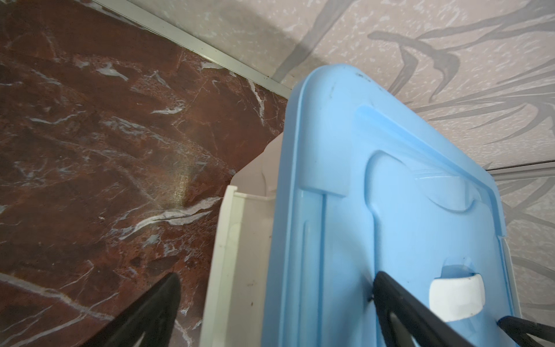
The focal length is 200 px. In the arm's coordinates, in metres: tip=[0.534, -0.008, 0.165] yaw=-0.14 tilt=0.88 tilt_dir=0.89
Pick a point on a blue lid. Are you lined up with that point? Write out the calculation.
Blue lid: at (386, 201)
Spot straight below the gripper: (275, 285)
Gap right in the picture ~ 0.060 m
Gap up in the picture ~ 0.039 m
Picture right, in the arm's axes = (cos(yaw), sin(yaw)) = (cos(-0.14), sin(-0.14)) = (0.990, -0.140)
Picture up, in the arm's axes = (-sin(yaw), cos(yaw)) = (0.140, 0.990)
Move = gap right * picture right + gap up * picture up = 0.060 * (0.990, -0.140) + 0.039 * (0.140, 0.990) = (0.065, 0.030) m
Target = tip + move = (0.534, -0.008) + (0.065, 0.030) = (0.599, 0.022) m
Distance to move = sqrt(0.065**2 + 0.030**2) = 0.072 m
Lined up (within 0.02 m)? 0.072 >= 0.02, so no
